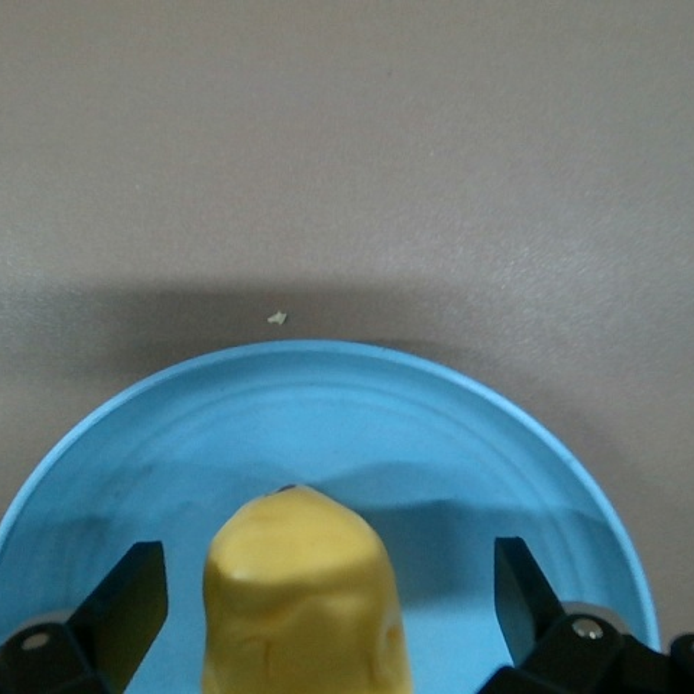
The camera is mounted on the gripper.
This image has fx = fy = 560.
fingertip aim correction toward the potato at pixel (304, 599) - 0.6 cm left; 0.1 cm down
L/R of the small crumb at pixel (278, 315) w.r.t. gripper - left
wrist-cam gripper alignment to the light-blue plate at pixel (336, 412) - 0.1 cm right; 3.9 cm up
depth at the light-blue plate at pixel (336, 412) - 17.1 cm
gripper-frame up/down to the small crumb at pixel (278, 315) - 6.8 cm up
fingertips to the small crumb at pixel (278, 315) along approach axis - 2.1 cm
